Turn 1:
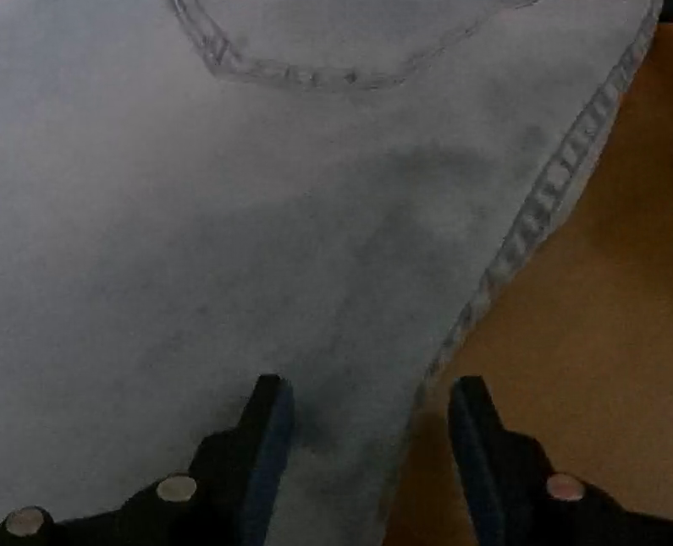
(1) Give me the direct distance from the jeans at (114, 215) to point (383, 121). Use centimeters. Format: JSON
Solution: {"result_cm": 9.1}
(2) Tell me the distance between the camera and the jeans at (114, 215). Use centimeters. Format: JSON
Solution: {"result_cm": 14.9}
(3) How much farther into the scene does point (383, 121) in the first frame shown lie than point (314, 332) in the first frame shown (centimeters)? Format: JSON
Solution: {"result_cm": 2.8}
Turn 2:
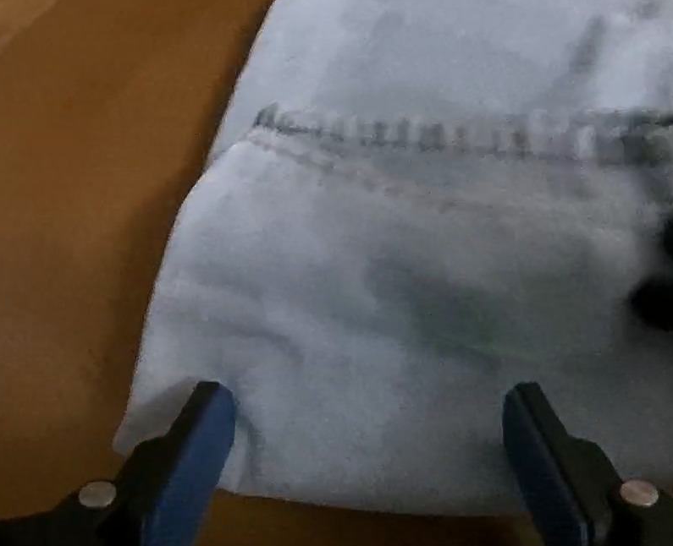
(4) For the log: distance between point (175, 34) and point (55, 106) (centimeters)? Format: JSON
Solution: {"result_cm": 7.0}
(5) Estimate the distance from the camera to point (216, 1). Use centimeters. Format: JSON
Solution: {"result_cm": 24.7}
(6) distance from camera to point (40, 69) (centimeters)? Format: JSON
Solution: {"result_cm": 22.5}
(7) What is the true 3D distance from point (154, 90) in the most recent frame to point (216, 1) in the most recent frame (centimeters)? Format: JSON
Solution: {"result_cm": 7.8}
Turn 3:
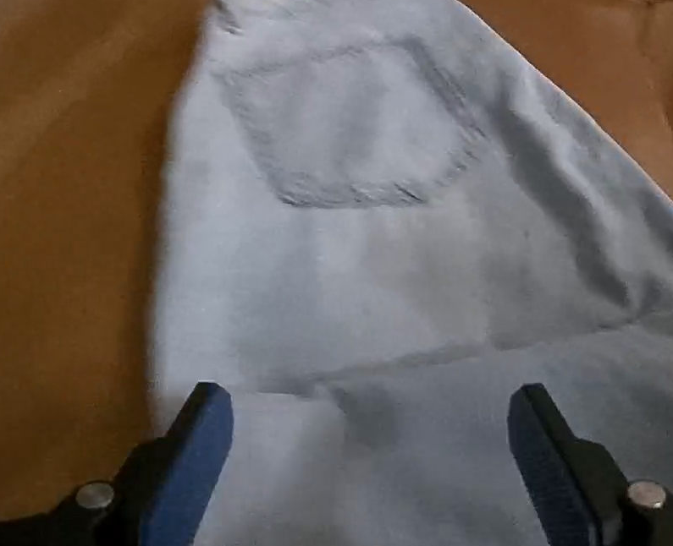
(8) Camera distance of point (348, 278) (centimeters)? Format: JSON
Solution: {"result_cm": 19.8}
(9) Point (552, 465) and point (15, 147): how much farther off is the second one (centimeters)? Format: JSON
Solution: {"result_cm": 22.1}
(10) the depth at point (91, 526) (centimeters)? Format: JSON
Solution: {"result_cm": 7.1}
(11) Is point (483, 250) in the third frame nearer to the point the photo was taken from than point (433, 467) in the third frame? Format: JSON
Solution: {"result": false}
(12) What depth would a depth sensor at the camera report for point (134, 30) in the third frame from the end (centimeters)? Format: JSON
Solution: {"result_cm": 18.2}
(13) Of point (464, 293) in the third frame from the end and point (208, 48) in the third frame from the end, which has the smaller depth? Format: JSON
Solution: {"result": "point (464, 293) in the third frame from the end"}
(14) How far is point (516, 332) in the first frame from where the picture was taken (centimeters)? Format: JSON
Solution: {"result_cm": 14.1}
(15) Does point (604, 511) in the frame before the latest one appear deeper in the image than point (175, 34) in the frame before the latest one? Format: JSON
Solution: {"result": false}
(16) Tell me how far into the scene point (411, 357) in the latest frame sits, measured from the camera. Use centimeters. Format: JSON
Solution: {"result_cm": 17.9}
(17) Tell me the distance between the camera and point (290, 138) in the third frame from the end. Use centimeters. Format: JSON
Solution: {"result_cm": 16.2}
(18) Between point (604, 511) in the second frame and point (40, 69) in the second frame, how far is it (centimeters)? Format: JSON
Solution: {"result_cm": 29.0}
